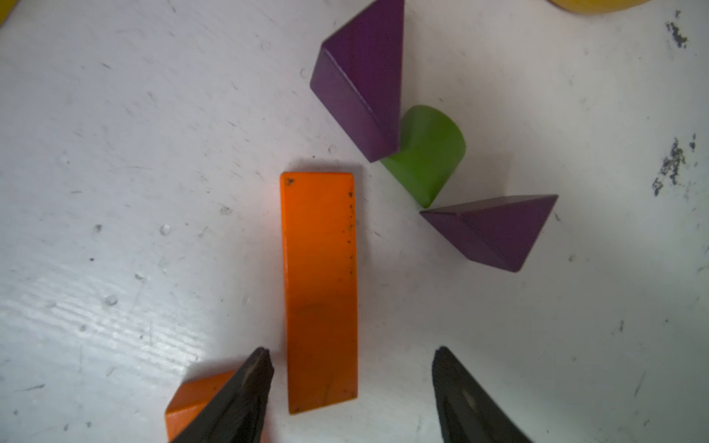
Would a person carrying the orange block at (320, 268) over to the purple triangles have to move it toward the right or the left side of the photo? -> Right.
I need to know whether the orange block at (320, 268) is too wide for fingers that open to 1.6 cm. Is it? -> Yes.
